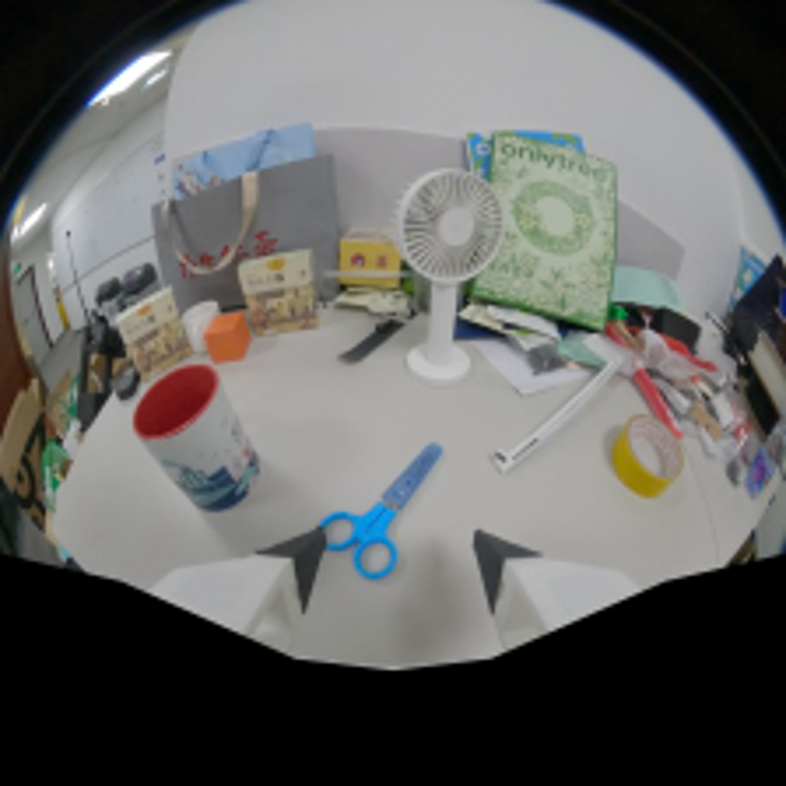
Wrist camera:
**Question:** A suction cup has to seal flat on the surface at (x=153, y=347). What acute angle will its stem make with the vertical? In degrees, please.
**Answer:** 88

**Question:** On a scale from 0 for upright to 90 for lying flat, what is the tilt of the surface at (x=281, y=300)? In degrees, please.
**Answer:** 2

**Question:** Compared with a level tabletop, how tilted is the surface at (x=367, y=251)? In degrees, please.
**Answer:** 87

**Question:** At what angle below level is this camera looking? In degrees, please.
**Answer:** 42

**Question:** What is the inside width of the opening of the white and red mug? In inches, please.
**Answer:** 3

